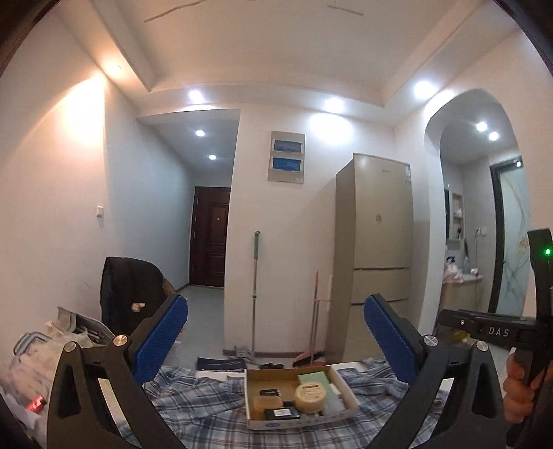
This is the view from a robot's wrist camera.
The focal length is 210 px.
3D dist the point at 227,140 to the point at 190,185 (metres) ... 1.8
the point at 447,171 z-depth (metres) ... 2.0
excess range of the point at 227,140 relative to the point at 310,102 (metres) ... 0.9
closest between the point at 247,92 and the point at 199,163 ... point at 247,92
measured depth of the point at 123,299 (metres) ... 1.1
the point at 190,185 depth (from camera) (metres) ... 4.1
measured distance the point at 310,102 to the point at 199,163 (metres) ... 2.6
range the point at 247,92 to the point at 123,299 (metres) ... 2.0
